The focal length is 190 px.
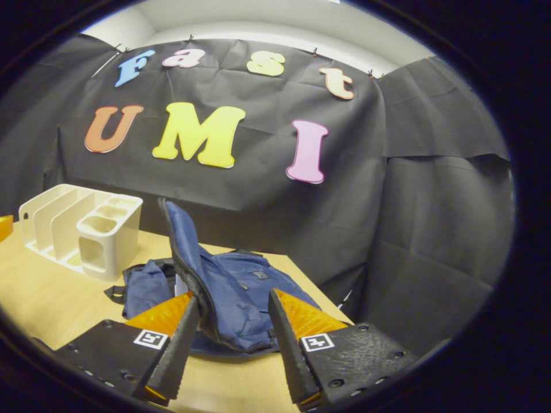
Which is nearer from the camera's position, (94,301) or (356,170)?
(94,301)

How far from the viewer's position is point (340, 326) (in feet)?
0.276

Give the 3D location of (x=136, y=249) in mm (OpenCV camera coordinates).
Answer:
(-446, 153, 479)

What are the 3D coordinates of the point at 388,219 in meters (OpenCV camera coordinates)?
(0.554, 0.051, 0.794)

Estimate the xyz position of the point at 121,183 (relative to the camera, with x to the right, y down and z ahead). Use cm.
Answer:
(-65.2, -13.9, 61.8)

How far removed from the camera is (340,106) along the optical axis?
2.760 feet

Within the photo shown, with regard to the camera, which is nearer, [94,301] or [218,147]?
[94,301]

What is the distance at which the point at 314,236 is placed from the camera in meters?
0.867

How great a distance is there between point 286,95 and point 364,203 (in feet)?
2.322

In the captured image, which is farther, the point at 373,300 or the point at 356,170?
the point at 356,170

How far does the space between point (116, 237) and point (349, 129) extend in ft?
3.488

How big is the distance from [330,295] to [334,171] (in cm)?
73.7

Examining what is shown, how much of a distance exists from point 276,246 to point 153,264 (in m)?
0.561

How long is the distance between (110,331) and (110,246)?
35.9 centimetres

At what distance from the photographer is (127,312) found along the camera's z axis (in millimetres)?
221

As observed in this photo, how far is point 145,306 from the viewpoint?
261mm

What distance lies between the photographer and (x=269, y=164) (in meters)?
0.782

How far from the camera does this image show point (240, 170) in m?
0.762

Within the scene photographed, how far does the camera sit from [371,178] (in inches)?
35.16

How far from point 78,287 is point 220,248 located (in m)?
0.593

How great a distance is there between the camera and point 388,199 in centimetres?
82.6
